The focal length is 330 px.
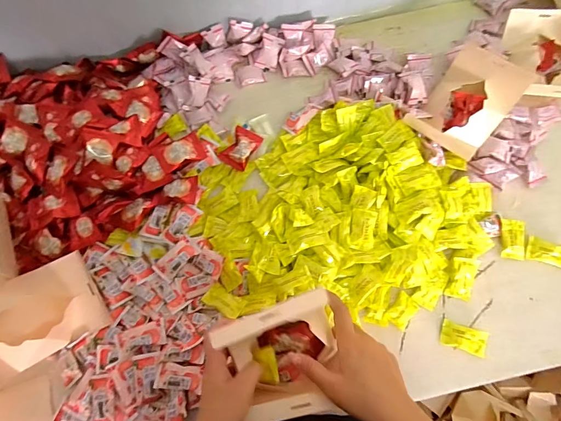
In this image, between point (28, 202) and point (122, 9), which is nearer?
point (28, 202)

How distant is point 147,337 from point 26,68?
0.55 metres

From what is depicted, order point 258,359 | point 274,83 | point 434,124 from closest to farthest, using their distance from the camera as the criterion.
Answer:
point 258,359 → point 434,124 → point 274,83

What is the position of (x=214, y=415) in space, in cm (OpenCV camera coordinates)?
(-6.4, 19.8, 32.0)

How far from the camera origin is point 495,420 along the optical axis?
91.5 centimetres

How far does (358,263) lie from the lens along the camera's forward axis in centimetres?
52.2

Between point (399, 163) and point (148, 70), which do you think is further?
point (148, 70)

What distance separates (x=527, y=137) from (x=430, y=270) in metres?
0.30

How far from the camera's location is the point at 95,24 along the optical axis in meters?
0.61

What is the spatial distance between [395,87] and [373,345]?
1.522 feet

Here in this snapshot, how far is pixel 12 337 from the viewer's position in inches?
17.93

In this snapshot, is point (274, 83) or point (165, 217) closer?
point (165, 217)

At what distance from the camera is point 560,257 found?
536 mm

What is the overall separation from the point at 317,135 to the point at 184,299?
14.14 inches

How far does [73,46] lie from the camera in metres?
0.59

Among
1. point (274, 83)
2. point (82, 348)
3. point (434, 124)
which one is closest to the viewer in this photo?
point (82, 348)

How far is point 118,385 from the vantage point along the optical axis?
48.3 cm

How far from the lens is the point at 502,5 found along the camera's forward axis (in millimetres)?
664

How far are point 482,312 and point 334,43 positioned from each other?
54.9 centimetres

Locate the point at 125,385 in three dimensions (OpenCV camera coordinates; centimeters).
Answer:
(-22.6, 25.5, 48.4)

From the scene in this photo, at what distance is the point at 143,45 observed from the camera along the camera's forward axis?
2.001 feet

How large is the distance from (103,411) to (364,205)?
0.49 meters

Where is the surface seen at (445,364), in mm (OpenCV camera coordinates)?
(253, 235, 508)
